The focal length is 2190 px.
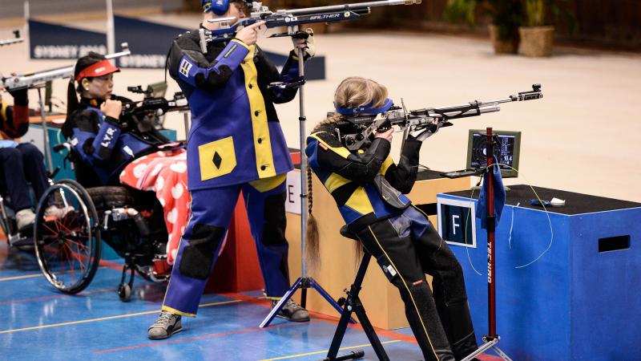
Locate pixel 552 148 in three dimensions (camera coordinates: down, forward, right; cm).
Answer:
(-30, 2072, 219)

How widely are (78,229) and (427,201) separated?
2.80 m

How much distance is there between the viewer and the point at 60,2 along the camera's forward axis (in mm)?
54469

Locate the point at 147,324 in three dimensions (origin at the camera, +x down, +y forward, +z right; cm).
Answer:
(77, 1177, -93)

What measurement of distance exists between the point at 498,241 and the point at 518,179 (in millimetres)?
8085

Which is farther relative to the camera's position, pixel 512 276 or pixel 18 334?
pixel 18 334

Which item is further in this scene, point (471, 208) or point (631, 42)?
point (631, 42)

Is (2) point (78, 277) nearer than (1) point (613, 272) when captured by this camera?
No

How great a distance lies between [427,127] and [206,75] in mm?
1574

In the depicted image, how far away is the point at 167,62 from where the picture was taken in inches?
442

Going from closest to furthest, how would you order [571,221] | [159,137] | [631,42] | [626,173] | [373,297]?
[571,221] < [373,297] < [159,137] < [626,173] < [631,42]

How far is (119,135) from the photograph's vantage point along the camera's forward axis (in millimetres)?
12930

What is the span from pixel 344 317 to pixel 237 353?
3.47 feet

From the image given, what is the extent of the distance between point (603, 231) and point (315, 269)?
2.83m

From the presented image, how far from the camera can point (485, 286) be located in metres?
10.1

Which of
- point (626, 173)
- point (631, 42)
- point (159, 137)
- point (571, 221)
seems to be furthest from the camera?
point (631, 42)

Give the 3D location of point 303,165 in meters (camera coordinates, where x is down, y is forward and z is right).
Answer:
(-0.08, 11.19, -0.09)

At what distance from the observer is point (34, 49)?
35.1 meters

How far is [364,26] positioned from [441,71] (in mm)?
14998

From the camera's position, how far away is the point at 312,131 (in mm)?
9750

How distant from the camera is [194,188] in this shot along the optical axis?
11.2 m

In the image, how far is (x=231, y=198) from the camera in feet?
36.9

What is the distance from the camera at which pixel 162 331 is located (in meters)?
11.2
